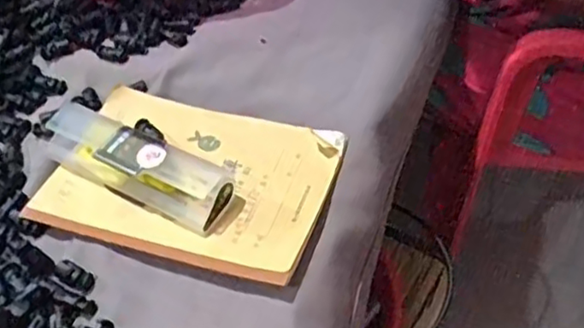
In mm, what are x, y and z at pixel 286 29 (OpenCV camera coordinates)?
(-5, -126, 593)

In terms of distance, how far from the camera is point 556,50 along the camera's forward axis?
2.140ft

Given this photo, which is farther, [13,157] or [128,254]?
[13,157]

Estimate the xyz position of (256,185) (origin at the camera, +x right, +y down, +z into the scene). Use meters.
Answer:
(-0.026, 0.016, 0.477)

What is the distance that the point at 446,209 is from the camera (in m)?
0.976

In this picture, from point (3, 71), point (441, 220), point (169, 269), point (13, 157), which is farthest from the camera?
point (441, 220)

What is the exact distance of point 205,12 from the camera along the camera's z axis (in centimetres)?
62.1

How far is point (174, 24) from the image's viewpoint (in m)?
0.596

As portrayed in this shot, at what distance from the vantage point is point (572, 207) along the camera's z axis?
1.099 meters

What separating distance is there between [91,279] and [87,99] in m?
0.186

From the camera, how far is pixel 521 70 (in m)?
0.682

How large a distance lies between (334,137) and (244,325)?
6.39 inches

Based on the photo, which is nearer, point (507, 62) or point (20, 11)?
point (20, 11)

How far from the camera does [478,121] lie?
0.771 meters

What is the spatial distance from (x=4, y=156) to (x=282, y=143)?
0.226 m

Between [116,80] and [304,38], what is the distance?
0.575 feet

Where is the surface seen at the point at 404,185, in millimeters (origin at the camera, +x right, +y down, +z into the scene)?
(171, 33, 961)

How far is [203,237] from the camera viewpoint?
17.58 inches

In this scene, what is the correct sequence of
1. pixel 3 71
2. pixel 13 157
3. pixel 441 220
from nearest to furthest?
1. pixel 13 157
2. pixel 3 71
3. pixel 441 220

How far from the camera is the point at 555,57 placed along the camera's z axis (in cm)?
65.9

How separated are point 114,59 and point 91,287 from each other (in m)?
0.230

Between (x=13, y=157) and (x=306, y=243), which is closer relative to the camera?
(x=306, y=243)

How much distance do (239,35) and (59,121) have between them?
183 millimetres
